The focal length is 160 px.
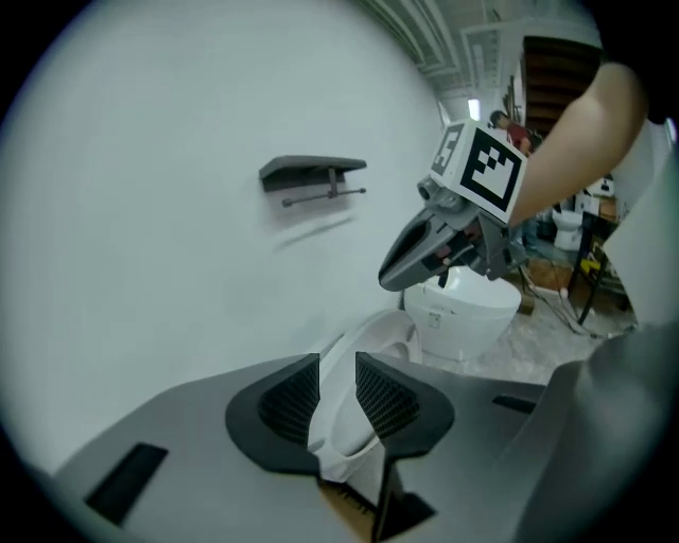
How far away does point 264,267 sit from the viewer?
370 millimetres

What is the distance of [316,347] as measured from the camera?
0.537 meters

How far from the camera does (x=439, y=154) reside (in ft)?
0.392

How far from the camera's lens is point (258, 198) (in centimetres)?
32.7

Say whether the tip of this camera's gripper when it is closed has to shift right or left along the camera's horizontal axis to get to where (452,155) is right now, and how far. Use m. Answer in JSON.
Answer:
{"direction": "right", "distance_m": 0.082}

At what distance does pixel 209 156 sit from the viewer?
0.752 ft

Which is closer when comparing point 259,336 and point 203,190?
point 203,190

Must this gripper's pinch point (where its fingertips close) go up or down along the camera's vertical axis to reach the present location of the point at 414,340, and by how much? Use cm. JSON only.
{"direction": "down", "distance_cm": 11.1}

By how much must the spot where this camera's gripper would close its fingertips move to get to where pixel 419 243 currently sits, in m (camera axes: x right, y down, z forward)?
(0.074, -0.085, 0.041)

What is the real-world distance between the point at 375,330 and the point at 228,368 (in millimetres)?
384

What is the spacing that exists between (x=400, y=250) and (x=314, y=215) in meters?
0.317

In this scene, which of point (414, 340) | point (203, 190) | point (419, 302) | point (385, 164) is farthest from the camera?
point (419, 302)

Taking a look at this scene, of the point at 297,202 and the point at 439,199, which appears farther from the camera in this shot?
the point at 297,202

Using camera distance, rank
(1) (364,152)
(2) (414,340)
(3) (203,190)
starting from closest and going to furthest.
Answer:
(3) (203,190)
(2) (414,340)
(1) (364,152)

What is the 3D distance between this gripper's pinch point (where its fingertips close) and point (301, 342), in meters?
0.431

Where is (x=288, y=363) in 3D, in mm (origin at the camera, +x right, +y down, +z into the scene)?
(-30, 54, 87)

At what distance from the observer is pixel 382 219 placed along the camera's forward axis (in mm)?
706

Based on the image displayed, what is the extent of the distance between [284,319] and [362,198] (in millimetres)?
511

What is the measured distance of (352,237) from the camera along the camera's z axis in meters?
0.582

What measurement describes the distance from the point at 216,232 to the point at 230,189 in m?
0.098

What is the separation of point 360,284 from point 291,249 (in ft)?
1.130

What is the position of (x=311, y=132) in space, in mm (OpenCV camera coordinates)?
(-80, -419, 377)

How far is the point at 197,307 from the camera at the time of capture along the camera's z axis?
27.1 centimetres

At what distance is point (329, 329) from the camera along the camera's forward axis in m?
0.571

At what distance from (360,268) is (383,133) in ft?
2.249

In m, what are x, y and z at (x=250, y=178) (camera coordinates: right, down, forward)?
(-0.198, -0.216, 0.304)
